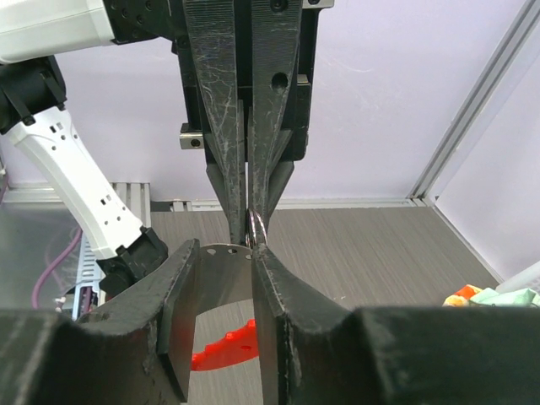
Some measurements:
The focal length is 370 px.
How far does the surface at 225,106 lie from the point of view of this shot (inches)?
6.6 inches.

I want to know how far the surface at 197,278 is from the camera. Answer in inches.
5.3 inches.

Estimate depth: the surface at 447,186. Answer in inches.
38.3 inches.

